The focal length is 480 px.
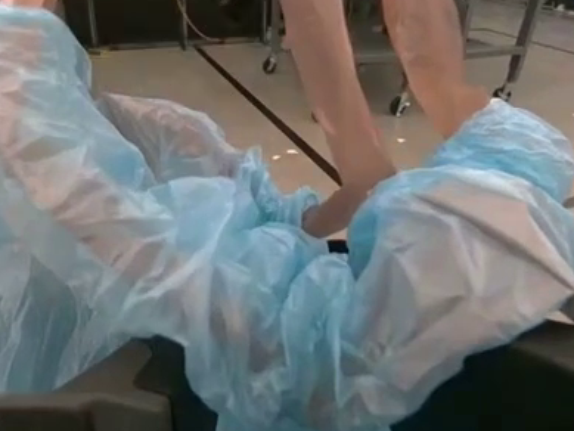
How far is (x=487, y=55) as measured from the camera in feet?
11.050

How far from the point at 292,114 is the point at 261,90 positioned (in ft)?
1.666

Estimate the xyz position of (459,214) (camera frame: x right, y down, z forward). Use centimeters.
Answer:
(2.3, 0.0, 6.8)

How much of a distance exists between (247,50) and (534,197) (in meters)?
4.824

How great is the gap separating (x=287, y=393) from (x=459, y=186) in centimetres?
3.8

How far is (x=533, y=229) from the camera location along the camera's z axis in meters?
0.067

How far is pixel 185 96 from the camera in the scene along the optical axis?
11.187 ft

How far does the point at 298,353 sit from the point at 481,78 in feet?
13.015

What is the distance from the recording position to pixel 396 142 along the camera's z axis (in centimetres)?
284.0

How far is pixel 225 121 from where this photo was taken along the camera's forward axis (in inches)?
118.94

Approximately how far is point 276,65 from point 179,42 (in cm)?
118.8

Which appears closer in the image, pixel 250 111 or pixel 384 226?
pixel 384 226

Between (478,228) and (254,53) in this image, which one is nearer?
(478,228)

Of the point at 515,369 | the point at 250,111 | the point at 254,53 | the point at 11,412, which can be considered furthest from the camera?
the point at 254,53

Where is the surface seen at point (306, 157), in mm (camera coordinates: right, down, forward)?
(96, -317, 2617)

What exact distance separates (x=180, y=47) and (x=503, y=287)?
5.002 metres

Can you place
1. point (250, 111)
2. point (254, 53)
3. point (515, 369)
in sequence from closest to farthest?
point (515, 369) → point (250, 111) → point (254, 53)

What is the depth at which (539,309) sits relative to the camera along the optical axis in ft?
0.209

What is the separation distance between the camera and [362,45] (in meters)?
3.242

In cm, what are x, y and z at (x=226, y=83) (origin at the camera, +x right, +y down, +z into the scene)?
(-48.1, -103.4, 370.7)

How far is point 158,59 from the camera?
167.53 inches

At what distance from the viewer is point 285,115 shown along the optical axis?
3149mm
